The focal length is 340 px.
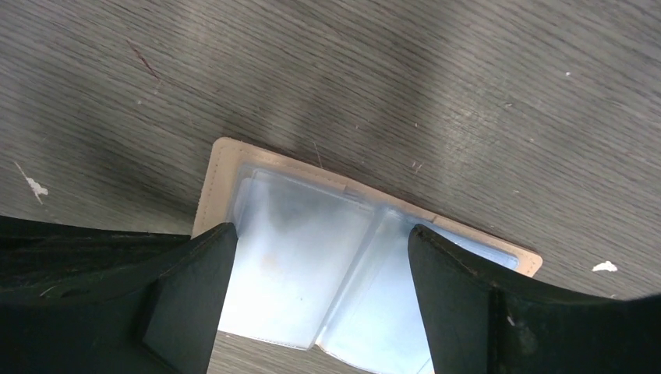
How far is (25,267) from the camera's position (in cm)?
10.3

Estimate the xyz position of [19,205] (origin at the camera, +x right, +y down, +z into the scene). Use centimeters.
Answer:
(-15.9, 0.7, 17.2)

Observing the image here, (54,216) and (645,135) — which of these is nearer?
(645,135)

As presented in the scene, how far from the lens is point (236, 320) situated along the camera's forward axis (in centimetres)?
17.7

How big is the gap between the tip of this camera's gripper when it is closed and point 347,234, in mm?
14

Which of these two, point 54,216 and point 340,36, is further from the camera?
point 54,216

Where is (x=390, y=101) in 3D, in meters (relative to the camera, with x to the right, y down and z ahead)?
(0.025, -0.035, 0.132)

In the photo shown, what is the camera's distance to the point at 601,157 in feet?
0.442

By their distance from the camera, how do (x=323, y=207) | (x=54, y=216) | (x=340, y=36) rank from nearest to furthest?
(x=340, y=36), (x=323, y=207), (x=54, y=216)

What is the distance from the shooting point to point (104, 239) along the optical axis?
13.1 centimetres

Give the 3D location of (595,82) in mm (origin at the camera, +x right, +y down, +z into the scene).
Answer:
(99, -40, 122)

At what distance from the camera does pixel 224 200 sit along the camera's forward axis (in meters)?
0.149

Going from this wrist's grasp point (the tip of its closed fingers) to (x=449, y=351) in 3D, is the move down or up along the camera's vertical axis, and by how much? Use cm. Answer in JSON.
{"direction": "down", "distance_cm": 3.1}

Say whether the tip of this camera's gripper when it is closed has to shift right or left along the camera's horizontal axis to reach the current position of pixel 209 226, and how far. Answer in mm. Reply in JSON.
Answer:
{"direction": "left", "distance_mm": 50}

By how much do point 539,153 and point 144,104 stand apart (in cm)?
16.5

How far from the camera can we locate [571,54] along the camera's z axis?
0.119m

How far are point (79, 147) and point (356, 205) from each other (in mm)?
130

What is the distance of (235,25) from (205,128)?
0.044 m

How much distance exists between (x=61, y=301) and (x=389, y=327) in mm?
156

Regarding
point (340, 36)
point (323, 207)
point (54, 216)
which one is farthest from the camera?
point (54, 216)

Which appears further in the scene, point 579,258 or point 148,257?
point 579,258

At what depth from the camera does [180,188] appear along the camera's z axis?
159mm

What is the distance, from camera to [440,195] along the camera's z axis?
0.489 ft

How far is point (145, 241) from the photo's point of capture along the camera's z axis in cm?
14.0

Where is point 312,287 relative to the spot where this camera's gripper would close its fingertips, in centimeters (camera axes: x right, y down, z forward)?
(-0.4, 3.0, 2.0)

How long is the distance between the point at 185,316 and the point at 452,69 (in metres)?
0.123

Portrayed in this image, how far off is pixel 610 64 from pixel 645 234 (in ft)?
0.270
